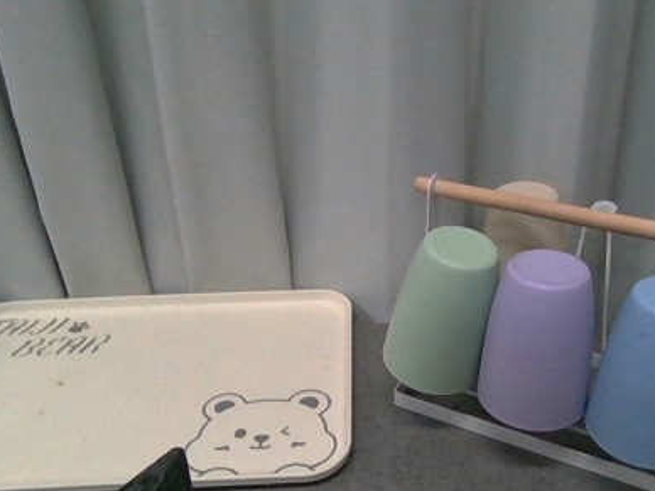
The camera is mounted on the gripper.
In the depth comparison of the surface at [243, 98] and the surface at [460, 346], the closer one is the surface at [460, 346].
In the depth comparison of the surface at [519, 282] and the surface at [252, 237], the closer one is the surface at [519, 282].
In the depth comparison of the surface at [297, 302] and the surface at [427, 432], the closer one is the surface at [427, 432].
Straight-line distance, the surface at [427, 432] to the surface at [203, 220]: 29.7 cm.
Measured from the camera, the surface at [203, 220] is 66.0 cm away.
